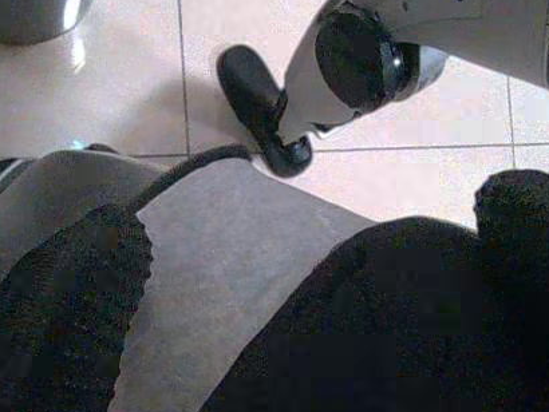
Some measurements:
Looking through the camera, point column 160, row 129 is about 64 cm away.
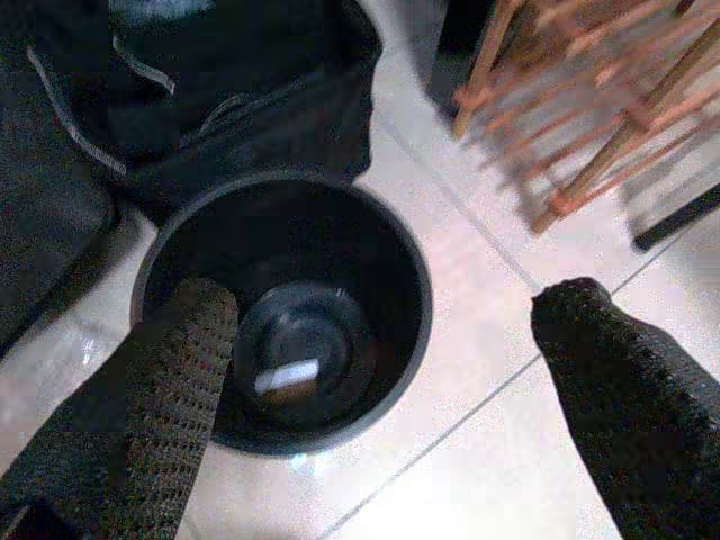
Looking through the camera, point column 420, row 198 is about 68 cm away.
